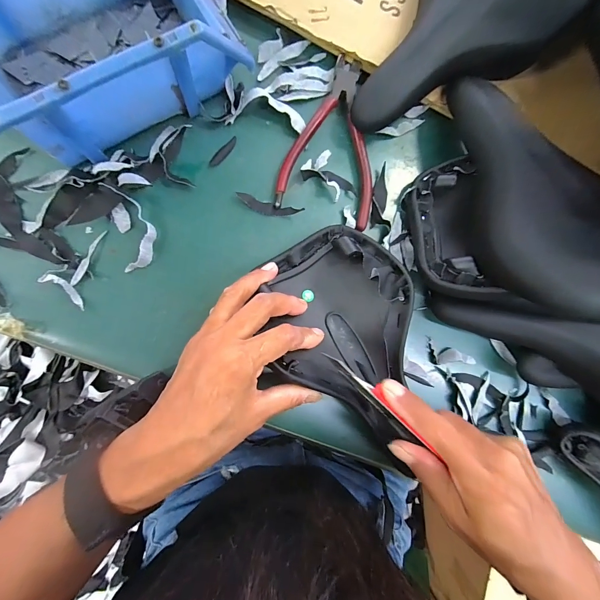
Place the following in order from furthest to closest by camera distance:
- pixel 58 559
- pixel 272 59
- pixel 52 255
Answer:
1. pixel 272 59
2. pixel 52 255
3. pixel 58 559

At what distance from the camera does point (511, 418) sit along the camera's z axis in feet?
0.987

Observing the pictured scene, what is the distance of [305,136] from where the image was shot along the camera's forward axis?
0.272 m

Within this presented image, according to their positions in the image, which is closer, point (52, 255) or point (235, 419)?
point (235, 419)

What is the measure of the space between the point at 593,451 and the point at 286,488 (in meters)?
0.286

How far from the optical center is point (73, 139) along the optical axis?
223 mm

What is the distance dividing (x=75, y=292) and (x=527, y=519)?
1.134 feet

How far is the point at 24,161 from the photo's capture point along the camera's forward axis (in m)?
0.251

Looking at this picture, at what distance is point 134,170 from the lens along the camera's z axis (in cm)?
25.4

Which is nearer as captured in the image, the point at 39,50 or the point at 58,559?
the point at 58,559

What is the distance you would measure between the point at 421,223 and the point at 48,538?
1.105 ft

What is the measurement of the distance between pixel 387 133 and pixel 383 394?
0.769 feet

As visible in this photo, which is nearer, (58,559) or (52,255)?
(58,559)

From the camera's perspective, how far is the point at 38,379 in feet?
2.507

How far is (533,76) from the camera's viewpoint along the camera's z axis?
30.4 cm

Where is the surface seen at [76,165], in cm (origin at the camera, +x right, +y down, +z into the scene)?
(-17.9, -10.8, 24.9)

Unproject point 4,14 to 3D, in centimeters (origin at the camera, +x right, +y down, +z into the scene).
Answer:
(-21.2, -20.5, 22.2)

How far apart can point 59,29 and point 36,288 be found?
207 mm

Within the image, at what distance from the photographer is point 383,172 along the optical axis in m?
0.287

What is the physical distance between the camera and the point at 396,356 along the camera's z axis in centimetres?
25.4

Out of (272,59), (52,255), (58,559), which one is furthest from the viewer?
(272,59)

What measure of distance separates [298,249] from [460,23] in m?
0.217

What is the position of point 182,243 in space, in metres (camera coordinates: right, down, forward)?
(-0.101, -0.049, 0.268)
